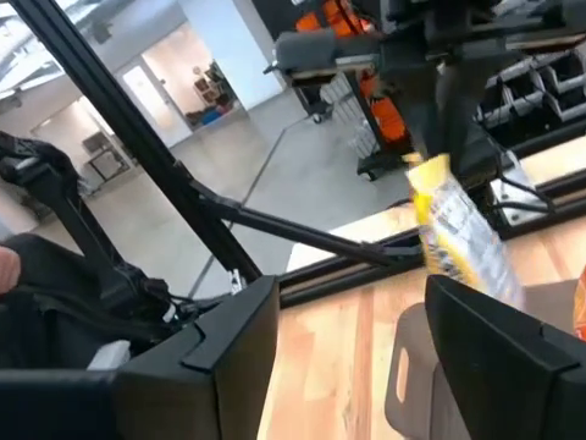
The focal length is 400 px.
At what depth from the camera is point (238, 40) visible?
4.96 metres

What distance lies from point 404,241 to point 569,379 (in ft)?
1.86

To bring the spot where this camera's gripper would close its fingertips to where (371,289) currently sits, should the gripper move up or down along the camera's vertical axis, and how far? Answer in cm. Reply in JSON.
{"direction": "down", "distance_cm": 8.5}

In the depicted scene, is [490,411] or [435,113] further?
[435,113]

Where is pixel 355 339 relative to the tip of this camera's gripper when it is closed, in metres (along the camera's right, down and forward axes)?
(0.069, 0.142, 0.422)

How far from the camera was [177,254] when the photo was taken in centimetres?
345.6

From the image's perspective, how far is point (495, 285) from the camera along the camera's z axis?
0.670 ft

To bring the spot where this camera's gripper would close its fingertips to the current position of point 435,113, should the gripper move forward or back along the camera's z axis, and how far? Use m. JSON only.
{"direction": "forward", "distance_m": 0.118}

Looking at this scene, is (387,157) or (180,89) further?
(180,89)

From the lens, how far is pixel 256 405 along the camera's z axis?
8.2 centimetres

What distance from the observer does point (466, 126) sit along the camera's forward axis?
227 mm

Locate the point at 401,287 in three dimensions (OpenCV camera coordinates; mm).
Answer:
(155, 97, 559)

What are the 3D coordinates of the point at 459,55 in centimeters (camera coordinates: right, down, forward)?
(9.1, -9.0, 21.1)

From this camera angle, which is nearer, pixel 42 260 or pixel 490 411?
pixel 490 411

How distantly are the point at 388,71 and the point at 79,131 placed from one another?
538.8cm

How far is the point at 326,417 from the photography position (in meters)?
0.46

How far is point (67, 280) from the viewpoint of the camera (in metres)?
1.04

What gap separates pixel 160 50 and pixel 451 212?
214.34 inches

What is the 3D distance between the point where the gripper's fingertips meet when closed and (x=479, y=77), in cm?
16.9

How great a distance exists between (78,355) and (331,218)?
1.76m

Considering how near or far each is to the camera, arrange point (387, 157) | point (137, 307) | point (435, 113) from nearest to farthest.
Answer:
point (435, 113), point (137, 307), point (387, 157)

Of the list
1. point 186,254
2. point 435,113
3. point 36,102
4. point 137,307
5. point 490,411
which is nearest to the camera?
point 490,411

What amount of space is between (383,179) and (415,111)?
8.009 ft

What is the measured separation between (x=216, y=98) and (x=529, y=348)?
5522mm

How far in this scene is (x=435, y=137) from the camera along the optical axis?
23.0 centimetres

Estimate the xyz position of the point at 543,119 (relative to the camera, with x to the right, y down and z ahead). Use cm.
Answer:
(126.0, -50.6, 191.1)

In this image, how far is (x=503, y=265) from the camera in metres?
0.21
